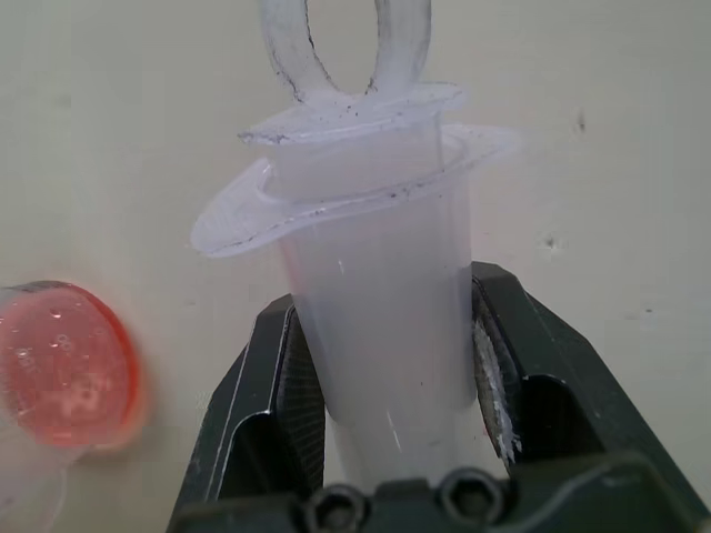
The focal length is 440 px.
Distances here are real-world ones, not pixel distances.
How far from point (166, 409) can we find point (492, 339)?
141 mm

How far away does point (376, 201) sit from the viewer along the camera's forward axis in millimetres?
65

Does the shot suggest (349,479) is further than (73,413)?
No

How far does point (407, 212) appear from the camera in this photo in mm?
66

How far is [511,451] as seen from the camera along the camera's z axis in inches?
2.55

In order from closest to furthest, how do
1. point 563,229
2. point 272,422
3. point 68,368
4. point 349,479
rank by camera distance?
point 272,422 → point 349,479 → point 563,229 → point 68,368

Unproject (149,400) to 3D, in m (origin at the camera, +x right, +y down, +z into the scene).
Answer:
(-0.077, 0.051, 0.166)

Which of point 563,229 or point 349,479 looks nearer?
point 349,479

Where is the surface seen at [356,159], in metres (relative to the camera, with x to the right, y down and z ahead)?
(0.001, -0.016, 0.065)

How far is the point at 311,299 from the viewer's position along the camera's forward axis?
7.3 cm

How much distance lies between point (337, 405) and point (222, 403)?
24mm

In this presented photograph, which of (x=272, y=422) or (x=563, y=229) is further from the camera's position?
(x=563, y=229)

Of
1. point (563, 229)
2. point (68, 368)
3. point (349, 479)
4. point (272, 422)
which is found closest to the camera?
point (272, 422)

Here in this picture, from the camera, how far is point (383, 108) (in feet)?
0.216

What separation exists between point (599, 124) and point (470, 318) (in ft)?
0.256

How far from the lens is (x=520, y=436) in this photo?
0.210ft

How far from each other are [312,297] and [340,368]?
0.014m

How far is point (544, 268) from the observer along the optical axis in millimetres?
125

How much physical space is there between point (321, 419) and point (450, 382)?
2.4 centimetres

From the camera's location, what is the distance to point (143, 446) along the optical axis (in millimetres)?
169

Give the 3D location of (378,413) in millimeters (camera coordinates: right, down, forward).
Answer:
(5, 27, 80)

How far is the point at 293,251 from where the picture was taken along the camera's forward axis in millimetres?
70

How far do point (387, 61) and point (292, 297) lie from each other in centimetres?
4.1
